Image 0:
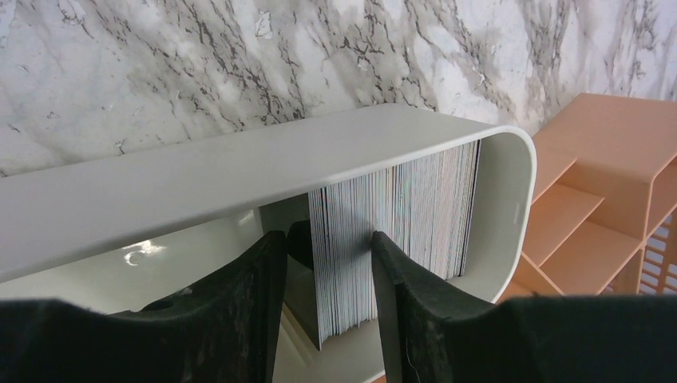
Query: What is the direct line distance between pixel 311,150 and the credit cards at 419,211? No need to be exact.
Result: roughly 0.06 meters
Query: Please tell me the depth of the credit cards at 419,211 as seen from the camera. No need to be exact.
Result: The depth is 0.16 meters.
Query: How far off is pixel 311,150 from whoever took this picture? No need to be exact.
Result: It's about 0.12 meters away.
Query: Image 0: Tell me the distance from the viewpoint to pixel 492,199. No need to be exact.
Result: Estimated at 0.18 meters.
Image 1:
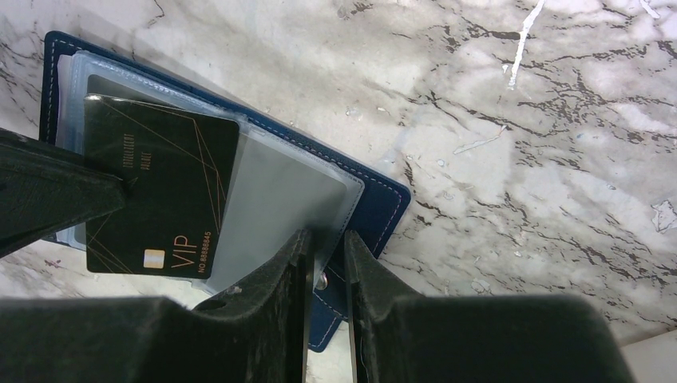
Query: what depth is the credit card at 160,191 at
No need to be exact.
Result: Close to 0.15 meters.
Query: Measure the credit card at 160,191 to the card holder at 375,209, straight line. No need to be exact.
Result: Around 0.09 meters.
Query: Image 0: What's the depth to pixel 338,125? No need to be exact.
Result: Looks like 0.16 meters.
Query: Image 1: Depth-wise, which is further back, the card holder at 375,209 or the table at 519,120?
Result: The card holder sits farther back.
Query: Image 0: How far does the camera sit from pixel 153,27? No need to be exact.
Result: Around 0.13 meters.
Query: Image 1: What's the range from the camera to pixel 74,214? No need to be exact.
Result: Estimated at 0.13 meters.
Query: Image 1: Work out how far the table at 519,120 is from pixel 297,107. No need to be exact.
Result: About 0.08 meters.
